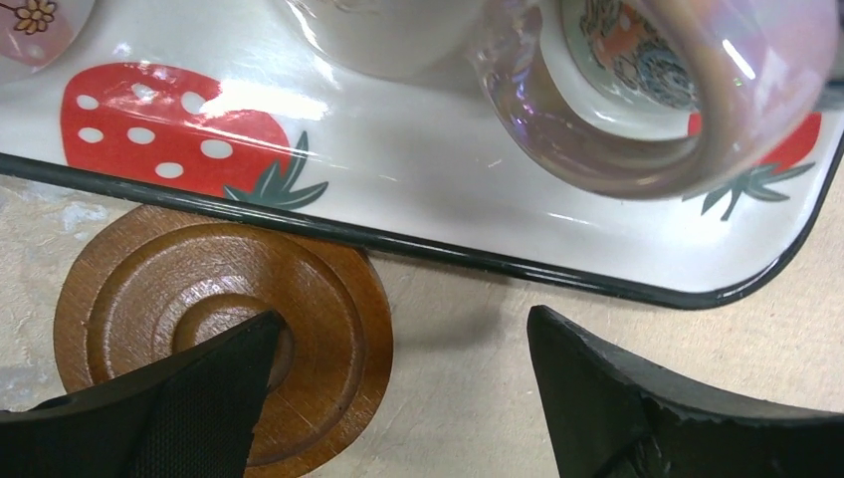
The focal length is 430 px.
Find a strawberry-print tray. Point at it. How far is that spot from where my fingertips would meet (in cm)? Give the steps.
Where the fingertips would meet: at (405, 315), depth ≈ 14.8 cm
Strawberry-print tray: at (191, 115), depth ≈ 13.4 cm
Forward = object depth − fingertip depth = 13.4 − 14.8 = -1.4 cm
Right of the fingertips ≈ -6.7 cm
Down from the fingertips ≈ -6.5 cm
Distance = √(forward² + right² + down²) = √((-1.4)² + (-6.7)² + (-6.5)²) = 9.4 cm
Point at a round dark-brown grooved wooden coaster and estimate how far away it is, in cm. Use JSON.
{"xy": [177, 273], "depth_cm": 14.1}
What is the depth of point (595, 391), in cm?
9.3
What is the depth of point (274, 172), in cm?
13.7
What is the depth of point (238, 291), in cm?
14.5
